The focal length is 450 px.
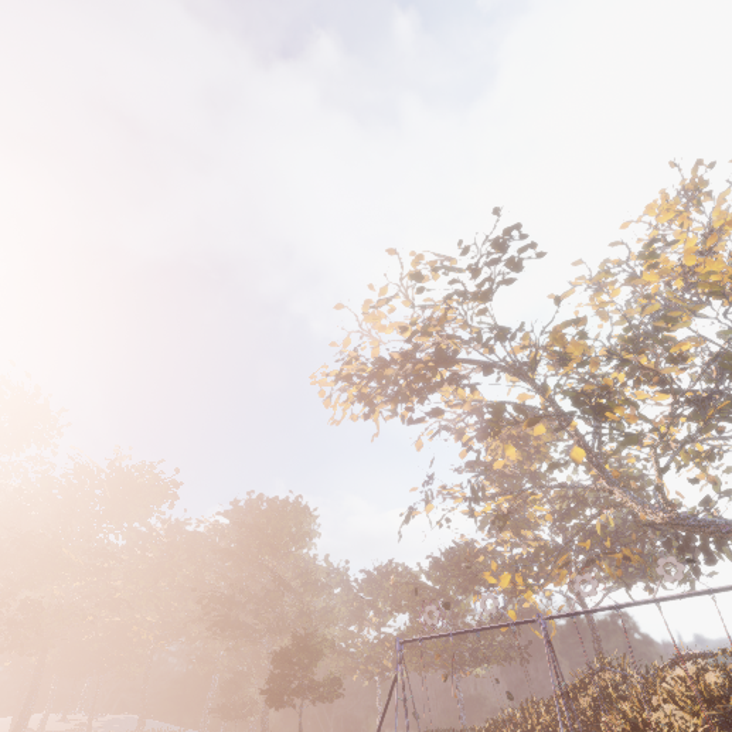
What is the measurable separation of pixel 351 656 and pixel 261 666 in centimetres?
2087

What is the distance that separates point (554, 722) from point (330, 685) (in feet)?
63.5

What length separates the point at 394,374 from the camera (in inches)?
1183

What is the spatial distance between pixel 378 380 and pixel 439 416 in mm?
4989

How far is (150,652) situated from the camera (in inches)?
2835

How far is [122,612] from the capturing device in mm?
60380

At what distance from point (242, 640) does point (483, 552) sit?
3358cm

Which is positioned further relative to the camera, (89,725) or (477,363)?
(89,725)

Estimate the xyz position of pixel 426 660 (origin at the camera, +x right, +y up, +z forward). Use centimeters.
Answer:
(676, -3279, 4826)

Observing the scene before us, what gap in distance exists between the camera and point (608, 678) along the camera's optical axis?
83.8 feet

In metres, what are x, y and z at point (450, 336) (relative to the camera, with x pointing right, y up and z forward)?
(4.79, 1.58, 25.92)

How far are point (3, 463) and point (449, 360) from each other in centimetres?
5921

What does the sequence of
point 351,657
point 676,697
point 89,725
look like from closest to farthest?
point 676,697
point 351,657
point 89,725

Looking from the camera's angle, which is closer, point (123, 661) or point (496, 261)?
point (496, 261)

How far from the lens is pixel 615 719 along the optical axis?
20033 mm

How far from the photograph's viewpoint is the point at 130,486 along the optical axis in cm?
6296

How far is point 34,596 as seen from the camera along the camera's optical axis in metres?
59.1

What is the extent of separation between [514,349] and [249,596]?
40369 millimetres

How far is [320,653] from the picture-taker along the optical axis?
123 ft

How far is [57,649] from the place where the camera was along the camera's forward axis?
68.6 meters

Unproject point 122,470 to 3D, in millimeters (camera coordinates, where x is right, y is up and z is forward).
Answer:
(-35611, -15494, 64489)

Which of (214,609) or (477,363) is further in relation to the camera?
(214,609)

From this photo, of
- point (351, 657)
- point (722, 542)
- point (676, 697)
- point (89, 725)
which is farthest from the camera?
point (89, 725)
